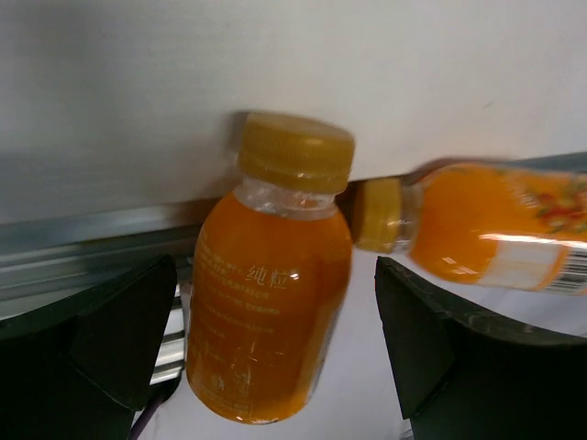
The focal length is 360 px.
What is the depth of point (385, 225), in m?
0.17
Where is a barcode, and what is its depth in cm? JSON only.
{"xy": [571, 281], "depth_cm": 16.5}
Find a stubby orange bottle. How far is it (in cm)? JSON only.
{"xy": [271, 261], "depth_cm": 11.7}
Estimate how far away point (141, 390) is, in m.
0.12
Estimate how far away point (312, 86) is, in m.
0.14
